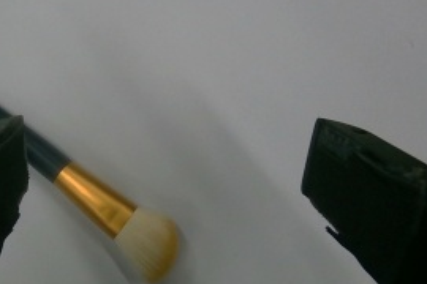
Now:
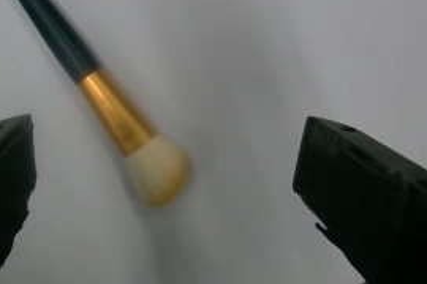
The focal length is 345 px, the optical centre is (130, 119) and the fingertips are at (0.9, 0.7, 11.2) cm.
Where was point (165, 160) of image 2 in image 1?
[153, 226]
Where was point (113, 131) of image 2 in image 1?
[96, 215]
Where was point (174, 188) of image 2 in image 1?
[170, 253]
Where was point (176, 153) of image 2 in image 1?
[161, 219]
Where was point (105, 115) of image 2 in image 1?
[84, 202]
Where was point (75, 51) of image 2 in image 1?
[46, 153]
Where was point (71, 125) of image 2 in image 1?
[56, 224]
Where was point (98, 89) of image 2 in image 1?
[73, 179]
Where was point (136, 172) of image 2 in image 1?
[129, 247]
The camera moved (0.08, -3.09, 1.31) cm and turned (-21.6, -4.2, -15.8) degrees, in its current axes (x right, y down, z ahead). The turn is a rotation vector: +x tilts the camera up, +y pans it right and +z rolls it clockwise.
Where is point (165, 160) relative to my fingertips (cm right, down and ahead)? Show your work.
Match in image 1: (153, 226)
Lens distortion: small
Corrected for the turn = (153, 226) rotated by (21.6, 4.2, 15.8) degrees = (166, 100)
Shift in y = 100 − 160 = -60 px
Pixels from centre = 100 − 119 = -19 px
Depth = (focal length × move down − pixels from centre × move ahead) ÷ shift = (345 × (-3.09) − (-19) × 1.31) ÷ (-60) = (-1066.05 − (-24.89)) ÷ (-60) = -1041.16 ÷ (-60) = 17.4 cm
Right of the camera = (x − centre x) × depth ÷ focal length = (165 − 130) × 17.4 ÷ 345 = 1.8 cm
Down from the camera = (y − centre y) × depth ÷ focal length = (160 − 119) × 17.4 ÷ 345 = 2.1 cm
From the fingertips = (right, down, depth) − fingertips = (1.8, 2.1, 17.4) − (0.9, 0.7, 11.2) = (0.9, 1.4, 6.2) cm
Between the fingers? no
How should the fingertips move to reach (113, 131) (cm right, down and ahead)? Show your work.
Match in image 1: (96, 215)
Lens distortion: small
Corrected for the turn = (96, 215) rotated by (21.6, 4.2, 15.8) degrees = (116, 75)
Shift in y = 75 − 131 = -56 px
Pixels from centre = 75 − 119 = -44 px
Depth = (focal length × move down − pixels from centre × move ahead) ÷ shift = (345 × (-3.09) − (-44) × 1.31) ÷ (-56) = (-1066.05 − (-57.64)) ÷ (-56) = -1008.41 ÷ (-56) = 18.0 cm
Right of the camera = (x − centre x) × depth ÷ focal length = (113 − 130) × 18.0 ÷ 345 = -0.9 cm
Down from the camera = (y − centre y) × depth ÷ focal length = (131 − 119) × 18.0 ÷ 345 = 0.6 cm
From the fingertips = (right, down, depth) − fingertips = (-0.9, 0.6, 18.0) − (0.9, 0.7, 11.2) = (-1.8, -0.1, 6.8) cm
Between the fingers? no
